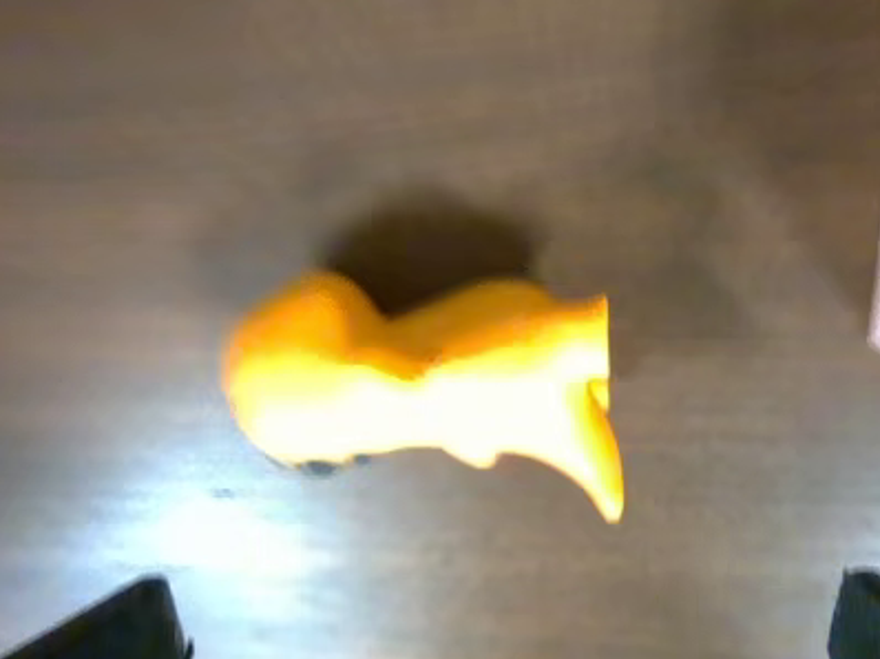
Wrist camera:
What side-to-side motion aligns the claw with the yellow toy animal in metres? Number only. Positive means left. +0.014
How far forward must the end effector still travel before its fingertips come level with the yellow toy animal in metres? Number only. 0.140
